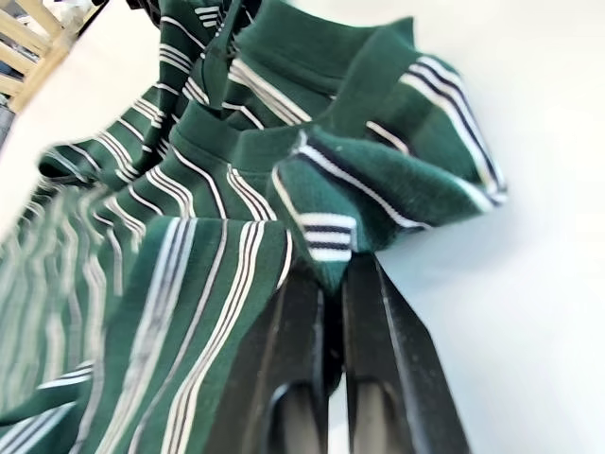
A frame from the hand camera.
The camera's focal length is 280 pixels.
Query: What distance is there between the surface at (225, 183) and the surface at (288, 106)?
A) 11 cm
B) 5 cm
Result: B
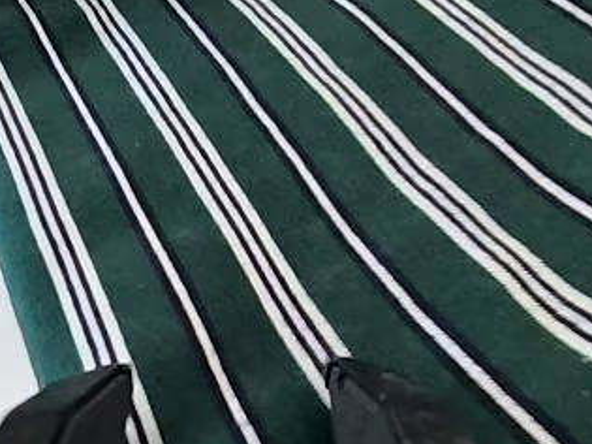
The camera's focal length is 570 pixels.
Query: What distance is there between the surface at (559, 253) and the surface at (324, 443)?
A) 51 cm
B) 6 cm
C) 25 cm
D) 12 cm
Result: B
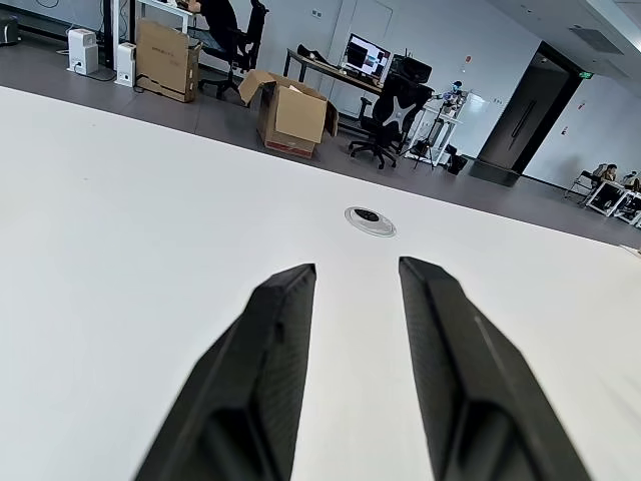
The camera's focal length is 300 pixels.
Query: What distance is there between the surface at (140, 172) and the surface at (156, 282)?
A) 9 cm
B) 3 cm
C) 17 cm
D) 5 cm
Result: C
